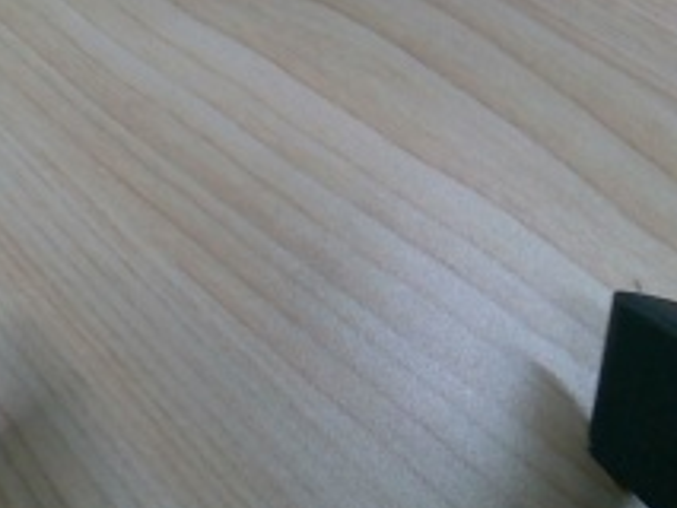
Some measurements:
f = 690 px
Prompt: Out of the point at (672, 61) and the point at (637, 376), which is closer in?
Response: The point at (637, 376).

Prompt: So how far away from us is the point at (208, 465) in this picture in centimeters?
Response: Approx. 9.3 cm.

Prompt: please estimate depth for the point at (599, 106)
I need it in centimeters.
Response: Approx. 13.5 cm.

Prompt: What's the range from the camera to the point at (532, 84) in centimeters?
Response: Approx. 13.5 cm.

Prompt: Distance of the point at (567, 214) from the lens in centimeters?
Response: Approx. 12.2 cm.

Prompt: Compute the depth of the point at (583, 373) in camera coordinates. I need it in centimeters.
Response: Approx. 10.8 cm.

